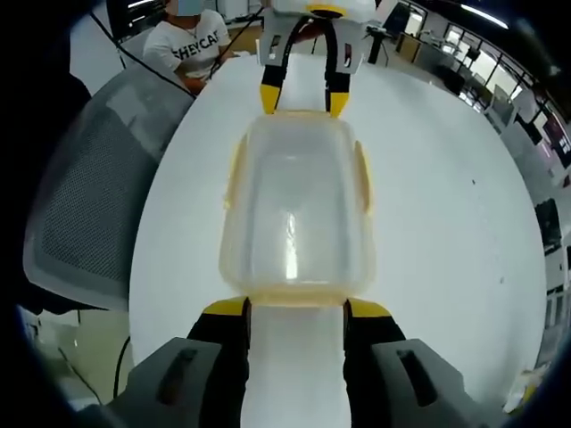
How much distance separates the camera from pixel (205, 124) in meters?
0.278

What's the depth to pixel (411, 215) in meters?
0.215

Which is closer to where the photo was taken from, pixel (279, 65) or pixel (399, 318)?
pixel (279, 65)

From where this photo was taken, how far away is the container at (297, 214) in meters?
0.195

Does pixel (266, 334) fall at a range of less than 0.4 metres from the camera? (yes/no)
yes

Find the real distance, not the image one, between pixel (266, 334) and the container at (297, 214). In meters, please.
0.128

